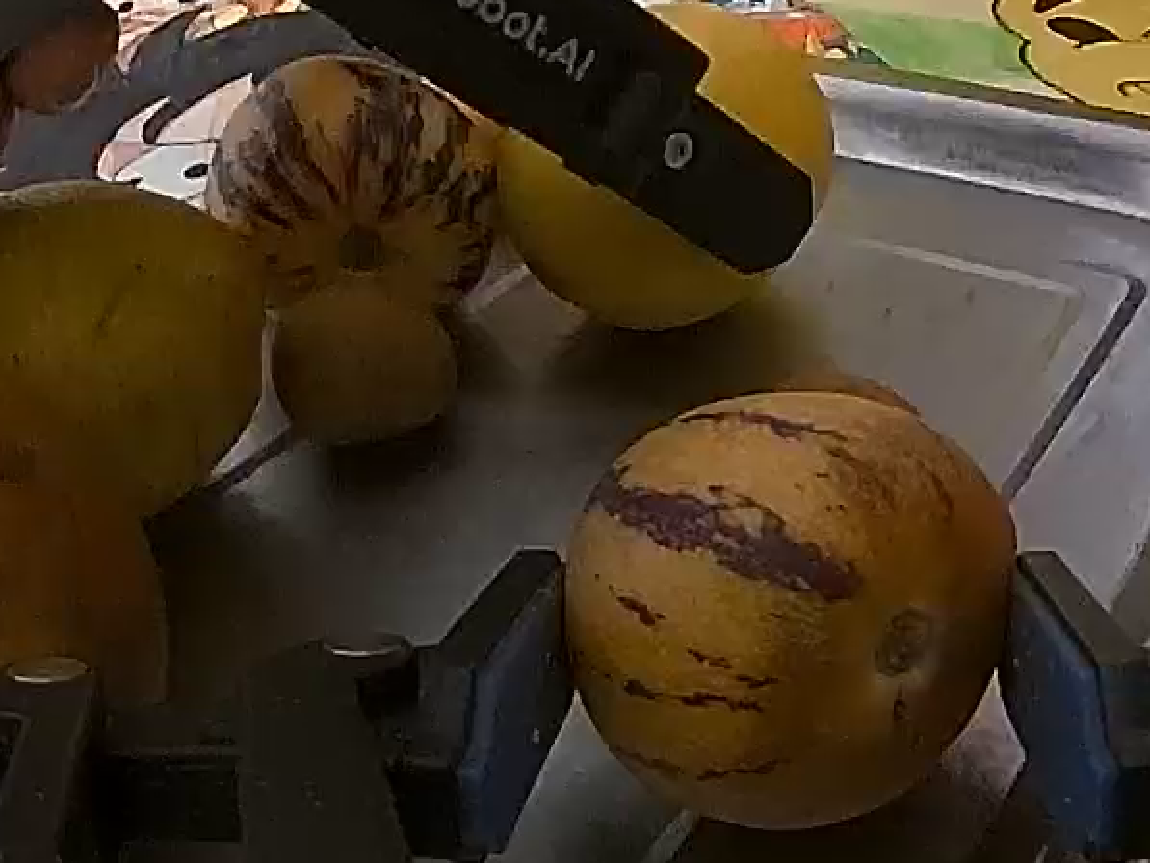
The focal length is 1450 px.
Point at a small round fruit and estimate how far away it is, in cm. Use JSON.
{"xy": [594, 243], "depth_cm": 23.3}
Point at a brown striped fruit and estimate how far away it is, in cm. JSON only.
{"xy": [786, 575], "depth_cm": 12.3}
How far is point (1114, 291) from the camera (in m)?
0.265
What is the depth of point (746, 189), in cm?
19.3
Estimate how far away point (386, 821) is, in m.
0.072
